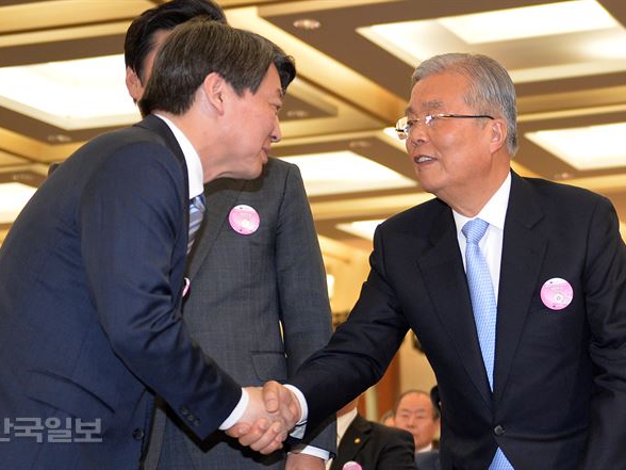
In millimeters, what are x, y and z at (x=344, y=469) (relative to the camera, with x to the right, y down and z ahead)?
(150, 1118, 5439)

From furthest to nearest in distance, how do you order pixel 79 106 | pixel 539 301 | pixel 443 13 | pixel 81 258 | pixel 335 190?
pixel 335 190
pixel 79 106
pixel 443 13
pixel 539 301
pixel 81 258

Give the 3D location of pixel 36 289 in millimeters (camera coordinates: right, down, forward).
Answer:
(-496, 97, 2040)

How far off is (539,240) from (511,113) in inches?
14.8

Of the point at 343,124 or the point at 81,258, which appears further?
the point at 343,124

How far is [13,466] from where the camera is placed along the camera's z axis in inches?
79.5

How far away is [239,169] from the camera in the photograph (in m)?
2.41

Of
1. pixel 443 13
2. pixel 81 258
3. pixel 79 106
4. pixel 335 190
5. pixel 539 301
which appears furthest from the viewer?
pixel 335 190

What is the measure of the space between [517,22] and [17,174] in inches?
207

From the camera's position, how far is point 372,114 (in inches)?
367

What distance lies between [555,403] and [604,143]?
8679 millimetres

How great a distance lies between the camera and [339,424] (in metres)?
5.65

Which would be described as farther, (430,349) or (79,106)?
(79,106)

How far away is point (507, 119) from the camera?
2.96 m

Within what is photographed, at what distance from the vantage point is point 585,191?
291 centimetres

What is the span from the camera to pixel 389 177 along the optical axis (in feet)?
39.2

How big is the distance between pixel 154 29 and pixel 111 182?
88 cm

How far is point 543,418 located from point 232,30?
117 centimetres

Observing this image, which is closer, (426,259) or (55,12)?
(426,259)

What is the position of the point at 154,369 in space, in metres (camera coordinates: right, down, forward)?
(-0.28, 0.24, 2.03)

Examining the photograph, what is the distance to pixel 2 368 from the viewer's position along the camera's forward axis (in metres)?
2.02

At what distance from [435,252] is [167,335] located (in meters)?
1.06

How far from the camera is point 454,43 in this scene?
323 inches
